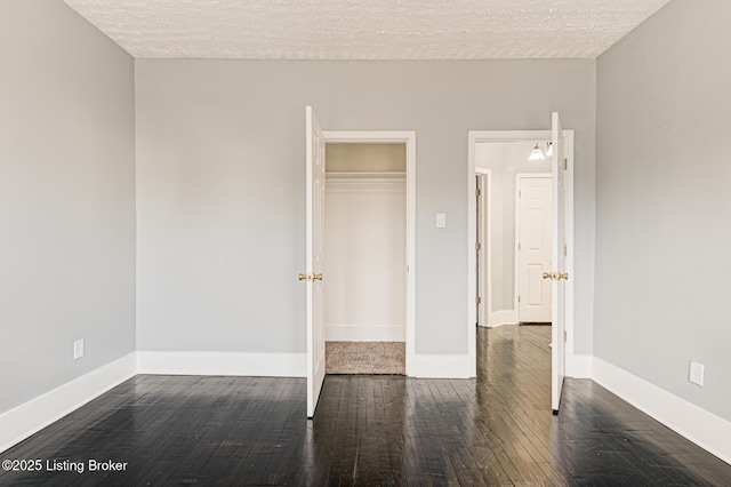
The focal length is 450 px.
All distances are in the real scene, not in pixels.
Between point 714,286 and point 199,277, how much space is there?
11.7 ft

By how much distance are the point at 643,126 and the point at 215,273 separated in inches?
135

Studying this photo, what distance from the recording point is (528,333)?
5.50 meters

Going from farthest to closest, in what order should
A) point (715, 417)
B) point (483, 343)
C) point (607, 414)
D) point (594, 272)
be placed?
point (483, 343) > point (594, 272) > point (607, 414) > point (715, 417)

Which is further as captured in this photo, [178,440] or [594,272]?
[594,272]

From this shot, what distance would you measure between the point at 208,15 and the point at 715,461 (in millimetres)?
4003

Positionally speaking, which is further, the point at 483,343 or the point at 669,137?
the point at 483,343

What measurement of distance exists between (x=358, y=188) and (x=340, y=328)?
158 centimetres

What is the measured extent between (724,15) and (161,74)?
3886 mm

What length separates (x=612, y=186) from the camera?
3.48 m

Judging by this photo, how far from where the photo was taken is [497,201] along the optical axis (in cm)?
607

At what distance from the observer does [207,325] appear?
12.5 ft

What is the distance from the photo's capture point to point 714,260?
8.13 ft

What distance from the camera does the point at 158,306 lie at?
12.5ft

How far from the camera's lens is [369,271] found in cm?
505

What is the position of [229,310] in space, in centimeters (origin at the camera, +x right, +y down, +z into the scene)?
(-115, 56, 380)

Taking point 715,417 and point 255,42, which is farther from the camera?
point 255,42

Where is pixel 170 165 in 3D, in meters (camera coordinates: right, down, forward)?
(-1.64, -0.66, 3.78)

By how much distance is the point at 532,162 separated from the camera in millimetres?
6062

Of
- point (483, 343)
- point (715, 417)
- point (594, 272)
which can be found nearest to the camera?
point (715, 417)

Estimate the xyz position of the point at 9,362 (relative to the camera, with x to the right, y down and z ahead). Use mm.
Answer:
(-1950, 654, 2465)

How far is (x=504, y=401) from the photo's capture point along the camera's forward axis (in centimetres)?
317

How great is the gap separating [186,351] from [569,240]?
131 inches
